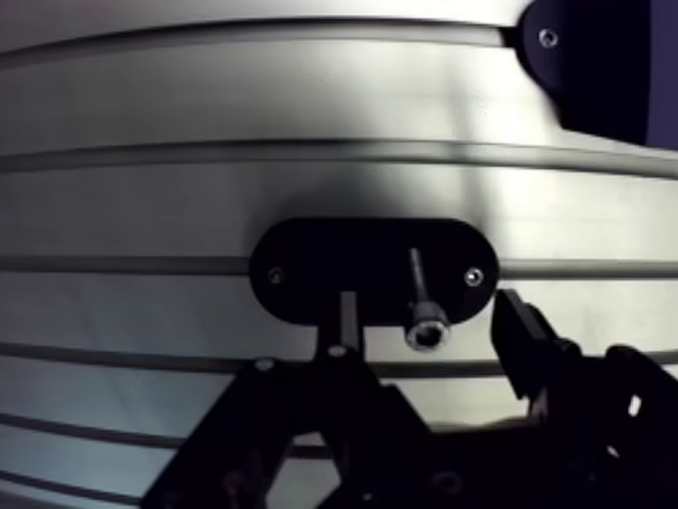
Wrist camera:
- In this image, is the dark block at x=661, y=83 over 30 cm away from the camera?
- no
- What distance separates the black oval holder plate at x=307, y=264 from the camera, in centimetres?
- The black oval holder plate at x=307, y=264 sits about 20.9 cm away.
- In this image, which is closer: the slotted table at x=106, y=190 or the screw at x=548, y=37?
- That's the screw.
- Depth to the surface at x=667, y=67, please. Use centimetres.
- Somewhere near 12.8 cm.
